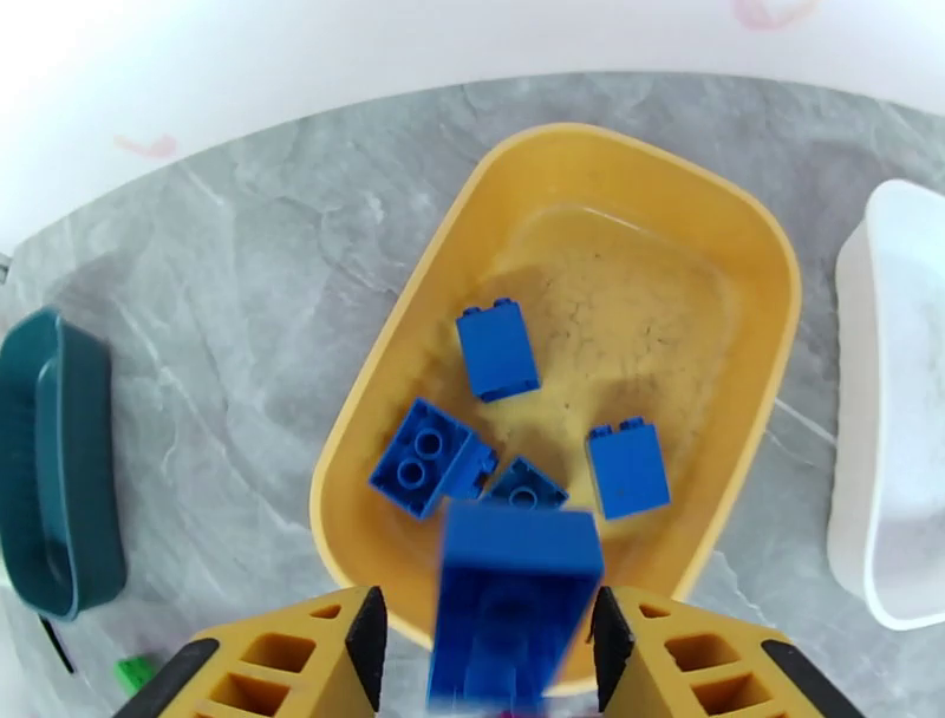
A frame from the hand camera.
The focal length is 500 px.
Q1. Relative to the yellow tray at column 757, row 261, is steering to the right a move toward or away from it?
A1. toward

Q2. In a list sorted by decreasing x-coordinate, would an object exactly at the image centre come after or before the yellow tray at column 757, row 261?
A2. after

